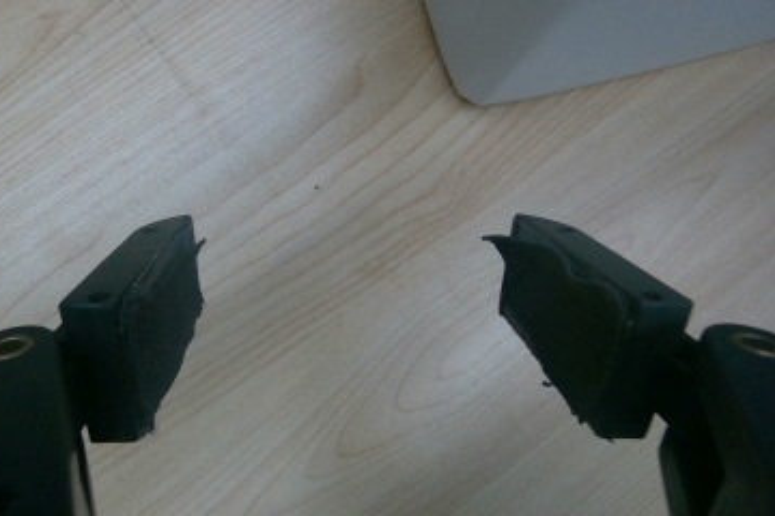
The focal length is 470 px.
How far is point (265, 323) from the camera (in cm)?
19.7
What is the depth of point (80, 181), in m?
0.200
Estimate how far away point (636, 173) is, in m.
0.211
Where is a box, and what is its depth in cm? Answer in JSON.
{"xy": [554, 50], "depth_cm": 15.8}
